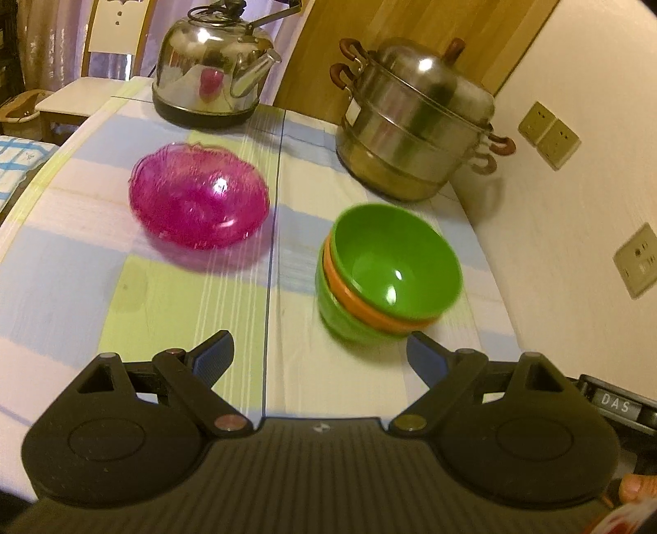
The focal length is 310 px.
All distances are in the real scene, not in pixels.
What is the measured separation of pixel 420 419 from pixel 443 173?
55.0cm

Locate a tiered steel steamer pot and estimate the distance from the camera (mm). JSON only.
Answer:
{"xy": [415, 123], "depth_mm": 455}

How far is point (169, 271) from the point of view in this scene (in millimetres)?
321

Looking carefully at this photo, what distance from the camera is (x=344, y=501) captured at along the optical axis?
1.53 inches

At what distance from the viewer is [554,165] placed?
0.459m

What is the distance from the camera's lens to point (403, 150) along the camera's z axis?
49.2 centimetres

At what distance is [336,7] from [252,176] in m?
0.436

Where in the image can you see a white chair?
(107, 37)

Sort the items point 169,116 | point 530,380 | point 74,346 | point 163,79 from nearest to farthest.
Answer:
1. point 530,380
2. point 74,346
3. point 163,79
4. point 169,116

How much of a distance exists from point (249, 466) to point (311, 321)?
0.312 meters

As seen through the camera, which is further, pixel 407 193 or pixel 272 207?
pixel 407 193

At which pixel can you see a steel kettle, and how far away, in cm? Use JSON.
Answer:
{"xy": [214, 78], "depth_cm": 43.1}

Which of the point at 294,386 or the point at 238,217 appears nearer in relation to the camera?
the point at 294,386

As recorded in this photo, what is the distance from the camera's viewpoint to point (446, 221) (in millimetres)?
628

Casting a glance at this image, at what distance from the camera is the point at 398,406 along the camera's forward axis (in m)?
0.325

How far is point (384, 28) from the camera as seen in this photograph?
0.514 metres

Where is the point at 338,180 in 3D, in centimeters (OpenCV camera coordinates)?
(3.4, -14.7, 55.8)

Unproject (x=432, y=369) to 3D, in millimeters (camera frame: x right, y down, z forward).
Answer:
(44, 43, 110)

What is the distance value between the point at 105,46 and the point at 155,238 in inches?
58.01

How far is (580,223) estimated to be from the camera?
39.6cm
